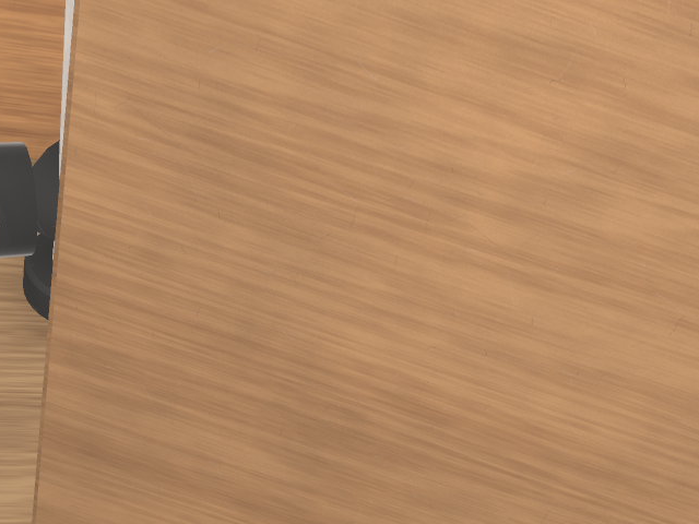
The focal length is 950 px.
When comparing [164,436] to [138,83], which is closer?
[138,83]

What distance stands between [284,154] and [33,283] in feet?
1.55

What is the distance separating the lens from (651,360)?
0.38 metres

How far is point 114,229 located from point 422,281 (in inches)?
5.10

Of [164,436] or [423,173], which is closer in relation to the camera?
[423,173]

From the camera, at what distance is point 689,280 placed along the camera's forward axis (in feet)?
1.17

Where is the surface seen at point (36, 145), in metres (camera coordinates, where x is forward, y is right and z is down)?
(0.920, -0.300, -0.112)

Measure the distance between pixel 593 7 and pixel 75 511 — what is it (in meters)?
0.39

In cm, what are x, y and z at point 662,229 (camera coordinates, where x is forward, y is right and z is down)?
(34.6, 11.4, -1.2)

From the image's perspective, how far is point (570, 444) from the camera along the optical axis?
0.42 m

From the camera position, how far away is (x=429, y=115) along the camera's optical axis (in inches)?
13.23

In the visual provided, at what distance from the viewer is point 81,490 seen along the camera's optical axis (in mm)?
517

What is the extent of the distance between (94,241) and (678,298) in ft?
0.78

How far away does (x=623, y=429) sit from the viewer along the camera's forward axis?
1.348ft

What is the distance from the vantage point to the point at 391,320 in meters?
0.40

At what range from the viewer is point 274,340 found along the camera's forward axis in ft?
1.37

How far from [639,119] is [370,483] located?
0.23 m

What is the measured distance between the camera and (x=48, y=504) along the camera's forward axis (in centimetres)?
53.1

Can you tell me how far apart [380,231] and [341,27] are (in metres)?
0.09

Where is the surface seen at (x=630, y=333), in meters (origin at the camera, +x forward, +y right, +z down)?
(0.378, 0.112, 0.028)
